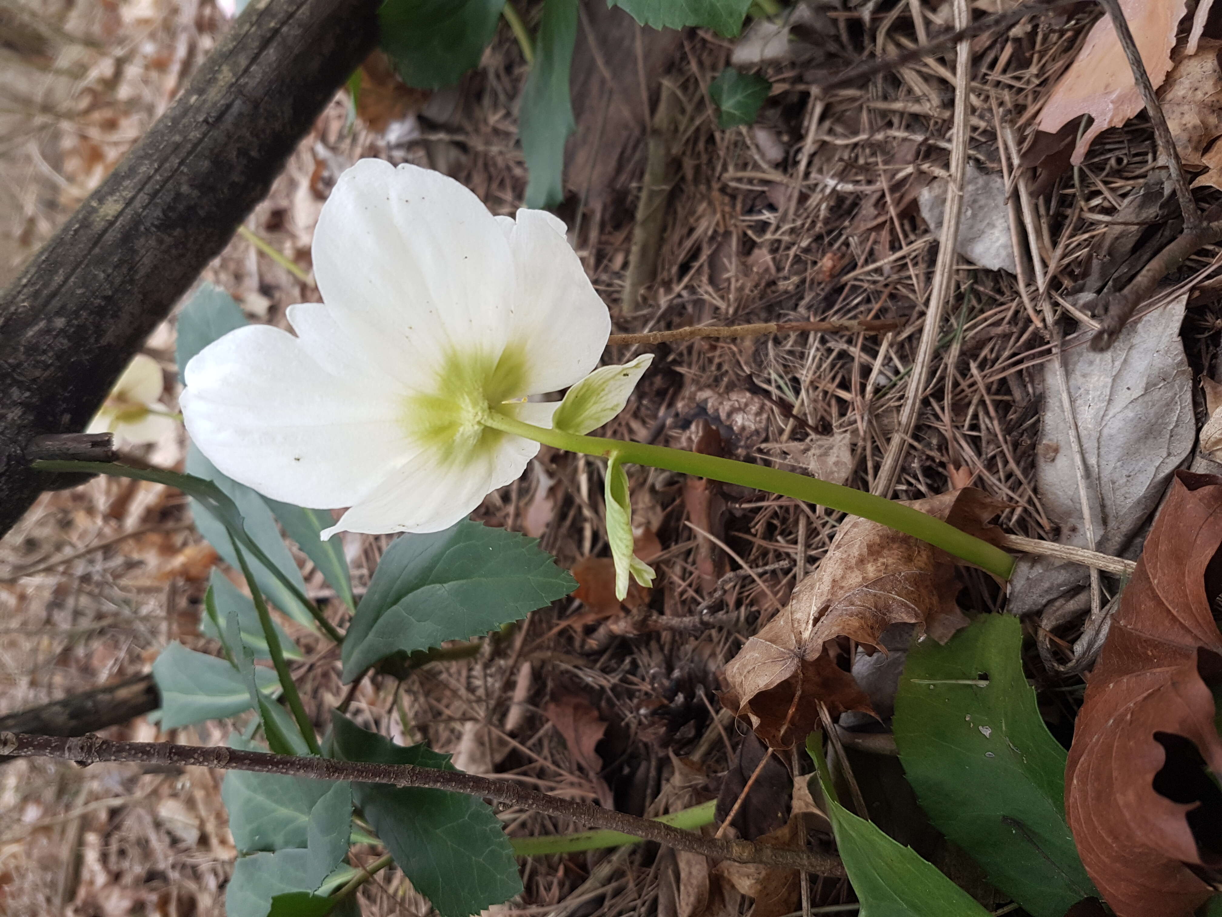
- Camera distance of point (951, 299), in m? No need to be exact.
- It's about 0.19 meters away.
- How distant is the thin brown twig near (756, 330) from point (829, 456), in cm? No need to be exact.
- About 3 centimeters, straight-line.
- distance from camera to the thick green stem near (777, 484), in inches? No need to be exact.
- Close to 6 inches.
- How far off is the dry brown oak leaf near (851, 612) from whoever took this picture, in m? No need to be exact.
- 0.16 meters from the camera.
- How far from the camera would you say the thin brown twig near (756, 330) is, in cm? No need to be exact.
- The depth is 19 centimeters.
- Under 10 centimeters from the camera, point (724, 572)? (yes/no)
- no
